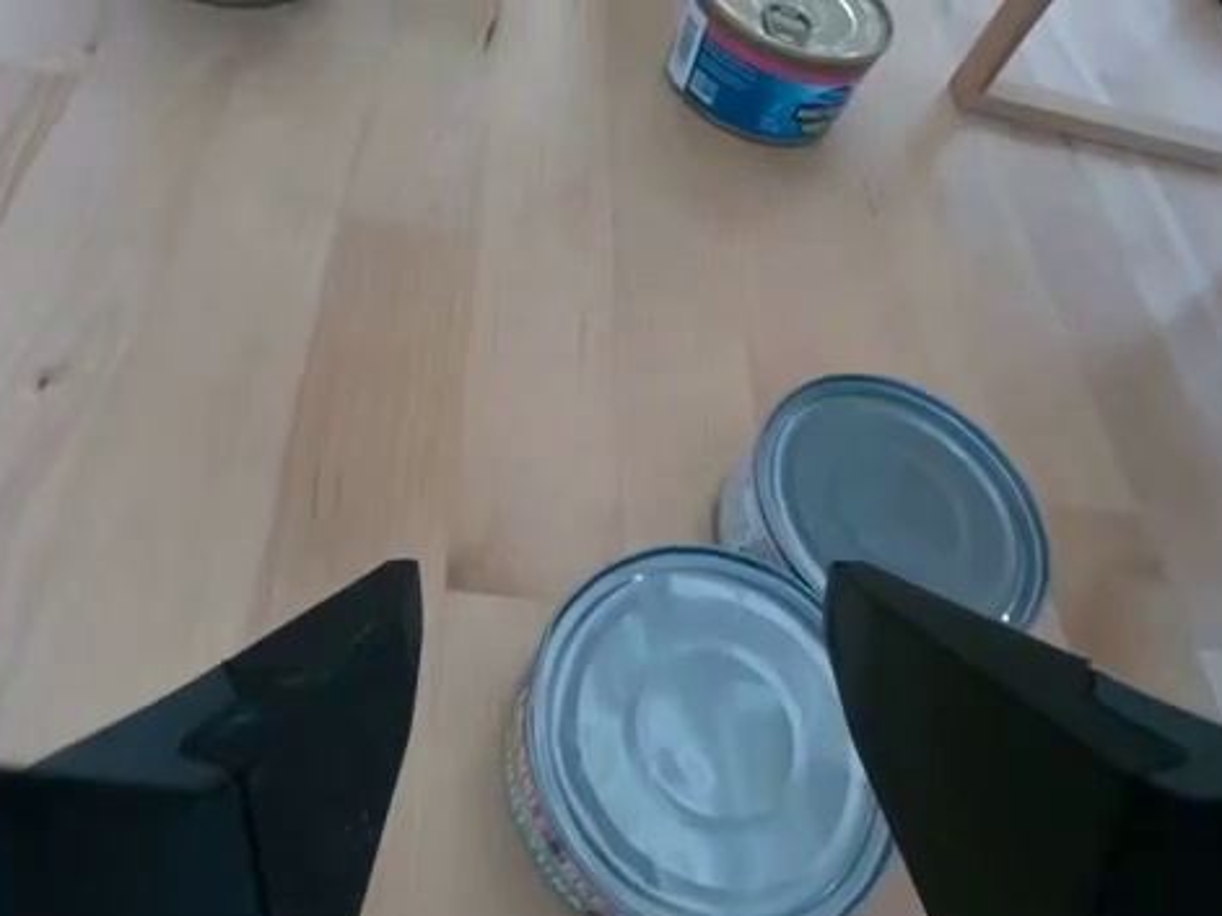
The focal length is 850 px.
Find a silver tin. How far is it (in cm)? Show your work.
Position in the image: (873, 481)
Edge pixels: (741, 464), (1040, 518)
Size in the image = √((1040 - 741)² + (518 - 464)²) = 304 px
Real size ≈ 8.6 cm
Distance from the camera = focal length × real size / size in the image = 850 × 8.6 / 304 = 24.0 cm
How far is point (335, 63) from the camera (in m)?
0.32
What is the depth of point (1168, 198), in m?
0.40
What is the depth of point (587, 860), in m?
0.16
